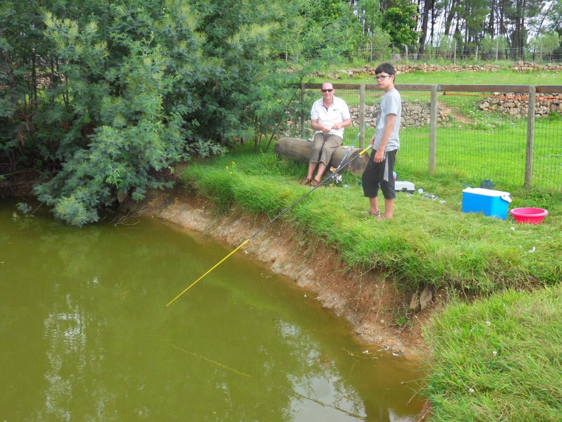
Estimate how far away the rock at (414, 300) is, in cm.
514.5
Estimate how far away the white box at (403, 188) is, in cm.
759.4
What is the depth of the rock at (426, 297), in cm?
506.2
